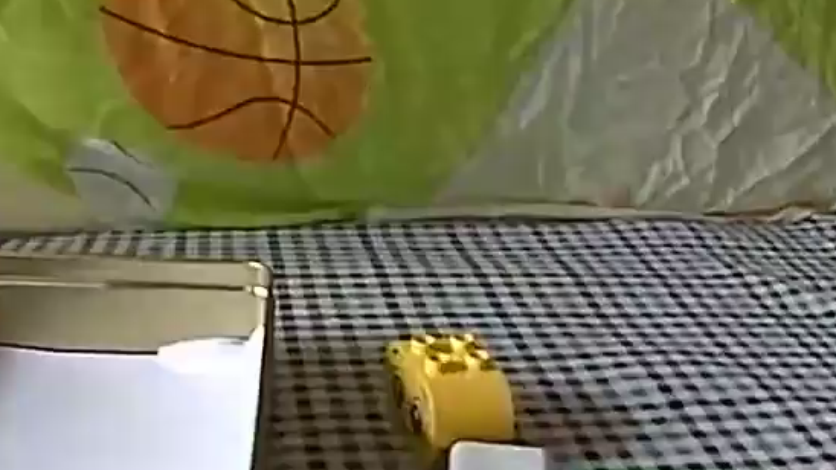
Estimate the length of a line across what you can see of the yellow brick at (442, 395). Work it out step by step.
Real size ≈ 3.8 cm
Edges: (405, 411), (501, 371)
Apparent size = √((501 − 405)² + (411 − 371)²) = 104 px
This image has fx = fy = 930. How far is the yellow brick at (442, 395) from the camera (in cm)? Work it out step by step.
Distance = focal length × real size / apparent size = 930 × 3.8 / 104 = 34.0 cm
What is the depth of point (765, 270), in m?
0.558
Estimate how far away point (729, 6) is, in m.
0.558
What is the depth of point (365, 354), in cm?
43.6
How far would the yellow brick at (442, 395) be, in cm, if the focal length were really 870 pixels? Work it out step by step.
Distance = focal length × real size / apparent size = 870 × 3.8 / 104 = 31.8 cm
